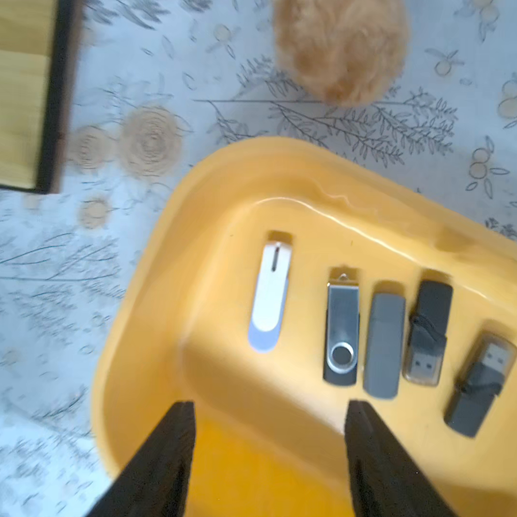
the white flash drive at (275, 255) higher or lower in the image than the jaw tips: higher
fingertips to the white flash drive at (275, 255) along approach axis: 0.09 meters
